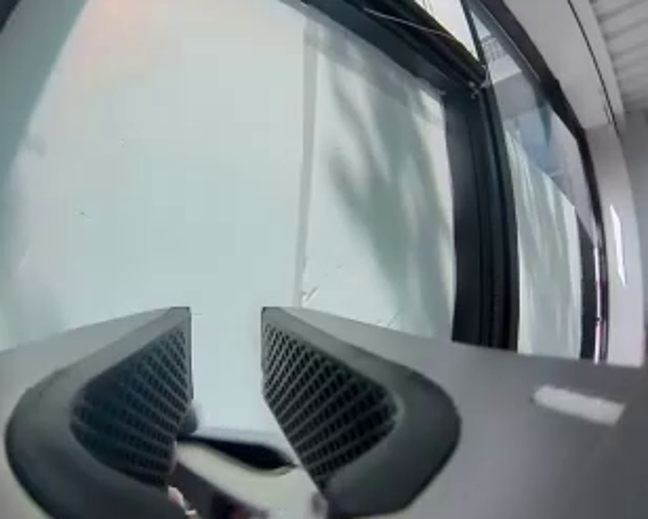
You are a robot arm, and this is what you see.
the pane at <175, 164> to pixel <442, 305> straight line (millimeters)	540
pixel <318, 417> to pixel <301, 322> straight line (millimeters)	31
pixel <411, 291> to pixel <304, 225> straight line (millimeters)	249
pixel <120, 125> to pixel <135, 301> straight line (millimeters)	181
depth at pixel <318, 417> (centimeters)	10.6
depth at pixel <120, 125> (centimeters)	25.3
